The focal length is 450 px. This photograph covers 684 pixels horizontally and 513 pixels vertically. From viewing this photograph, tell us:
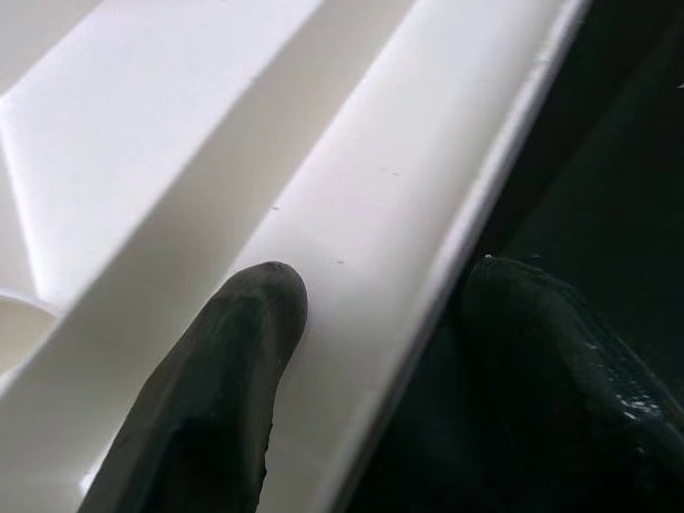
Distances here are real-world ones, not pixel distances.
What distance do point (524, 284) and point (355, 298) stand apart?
0.043 m

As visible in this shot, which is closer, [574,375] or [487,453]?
[574,375]

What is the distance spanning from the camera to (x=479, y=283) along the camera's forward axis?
87 mm

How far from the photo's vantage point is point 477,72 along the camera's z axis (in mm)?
137

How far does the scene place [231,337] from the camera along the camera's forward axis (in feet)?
0.219

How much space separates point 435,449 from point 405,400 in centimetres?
1.0

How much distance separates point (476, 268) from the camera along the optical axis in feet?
0.293

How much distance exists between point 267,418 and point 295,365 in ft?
0.087

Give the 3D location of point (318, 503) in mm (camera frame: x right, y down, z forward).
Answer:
(-4, 44, 80)

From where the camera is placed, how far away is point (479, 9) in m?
0.150

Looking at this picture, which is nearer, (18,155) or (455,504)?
(455,504)

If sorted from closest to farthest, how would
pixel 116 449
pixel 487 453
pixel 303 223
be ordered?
pixel 116 449, pixel 487 453, pixel 303 223

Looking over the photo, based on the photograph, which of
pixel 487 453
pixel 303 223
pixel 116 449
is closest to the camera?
pixel 116 449

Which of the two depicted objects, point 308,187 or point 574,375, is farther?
point 308,187

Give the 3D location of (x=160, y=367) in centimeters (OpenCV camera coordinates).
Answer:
(-2.7, 1.6, 6.7)

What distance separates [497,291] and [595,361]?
2.3 centimetres

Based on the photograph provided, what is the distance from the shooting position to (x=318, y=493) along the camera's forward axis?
0.081 metres

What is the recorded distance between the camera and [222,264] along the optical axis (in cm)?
12.2

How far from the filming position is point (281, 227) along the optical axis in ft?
0.418

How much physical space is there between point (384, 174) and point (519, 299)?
6.4cm

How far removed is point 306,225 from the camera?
12.6 centimetres

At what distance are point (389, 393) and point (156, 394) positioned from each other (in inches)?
1.87

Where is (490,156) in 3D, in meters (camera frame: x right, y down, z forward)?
(0.039, -0.026, 0.118)
